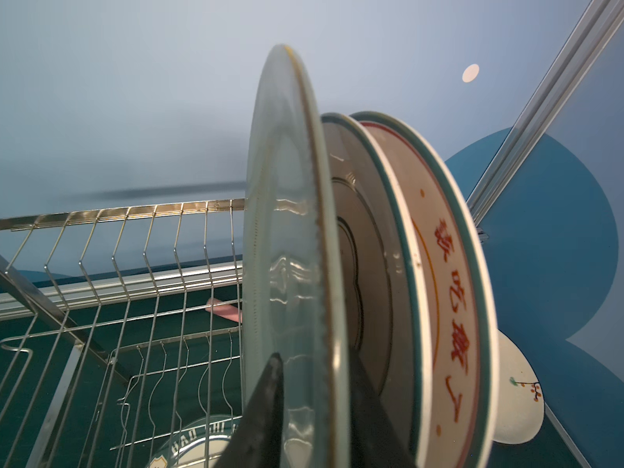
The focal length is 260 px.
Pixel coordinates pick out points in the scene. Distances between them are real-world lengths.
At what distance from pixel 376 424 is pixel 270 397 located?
0.028m

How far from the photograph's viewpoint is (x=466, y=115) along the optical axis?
1.483ft

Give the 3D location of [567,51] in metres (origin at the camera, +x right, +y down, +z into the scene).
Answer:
(0.400, -0.269, 0.405)

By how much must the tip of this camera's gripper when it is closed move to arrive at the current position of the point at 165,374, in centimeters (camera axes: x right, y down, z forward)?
(-24.2, 17.5, 35.2)

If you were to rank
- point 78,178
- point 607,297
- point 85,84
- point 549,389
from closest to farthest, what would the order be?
1. point 85,84
2. point 78,178
3. point 607,297
4. point 549,389

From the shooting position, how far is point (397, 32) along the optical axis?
0.329 m

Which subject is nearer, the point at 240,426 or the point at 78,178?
the point at 240,426

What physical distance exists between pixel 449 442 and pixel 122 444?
483 mm

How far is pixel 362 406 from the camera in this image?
0.073m

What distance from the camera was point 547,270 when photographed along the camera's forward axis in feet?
1.684

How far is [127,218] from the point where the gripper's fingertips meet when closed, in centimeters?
23.2

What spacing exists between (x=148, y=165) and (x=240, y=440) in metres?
0.394

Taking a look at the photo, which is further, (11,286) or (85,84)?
(85,84)

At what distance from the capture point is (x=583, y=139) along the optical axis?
0.428 meters

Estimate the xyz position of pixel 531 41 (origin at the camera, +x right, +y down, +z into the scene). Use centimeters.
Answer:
(33.3, -27.4, 39.1)

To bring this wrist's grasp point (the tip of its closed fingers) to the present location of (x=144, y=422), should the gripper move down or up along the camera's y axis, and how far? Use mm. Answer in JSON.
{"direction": "down", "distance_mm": 221}

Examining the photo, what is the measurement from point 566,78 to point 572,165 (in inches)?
5.21

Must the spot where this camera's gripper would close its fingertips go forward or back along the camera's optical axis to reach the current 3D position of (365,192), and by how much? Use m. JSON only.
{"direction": "forward", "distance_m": 0.018}

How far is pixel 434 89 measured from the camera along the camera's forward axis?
1.320 ft

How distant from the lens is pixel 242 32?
0.282 meters

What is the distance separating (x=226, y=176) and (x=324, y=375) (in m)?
0.386

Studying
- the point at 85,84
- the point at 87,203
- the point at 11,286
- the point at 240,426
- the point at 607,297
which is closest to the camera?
the point at 240,426

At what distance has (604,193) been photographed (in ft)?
1.368

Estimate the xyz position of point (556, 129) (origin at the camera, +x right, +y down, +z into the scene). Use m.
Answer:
(0.425, -0.171, 0.459)

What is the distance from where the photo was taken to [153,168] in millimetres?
367

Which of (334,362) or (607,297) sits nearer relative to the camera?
(334,362)

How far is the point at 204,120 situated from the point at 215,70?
0.063 meters
